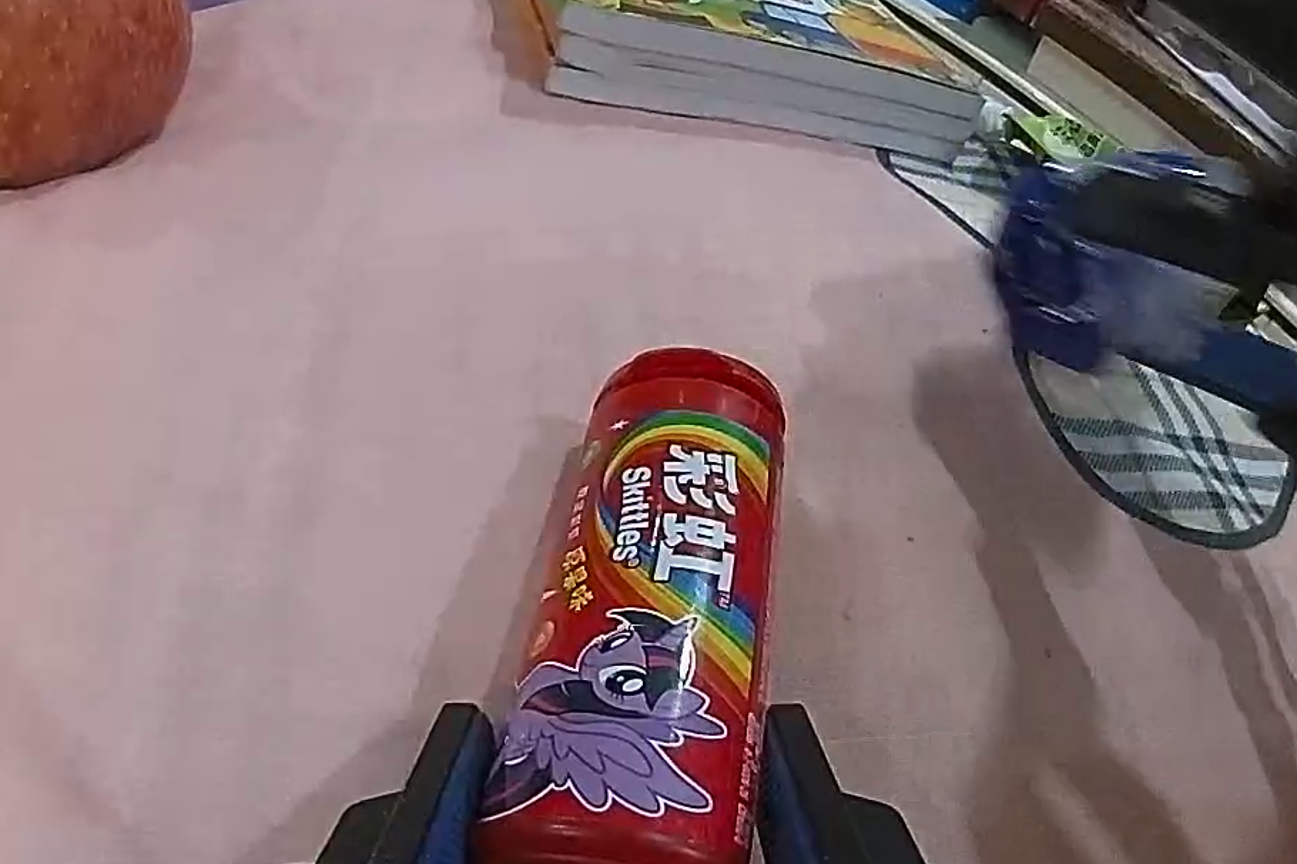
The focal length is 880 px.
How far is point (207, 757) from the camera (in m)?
0.109
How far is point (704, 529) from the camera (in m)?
0.121
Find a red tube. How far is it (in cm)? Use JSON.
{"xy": [622, 790], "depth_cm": 9.6}
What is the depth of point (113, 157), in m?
0.188
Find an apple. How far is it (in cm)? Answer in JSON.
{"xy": [27, 50], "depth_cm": 15.0}
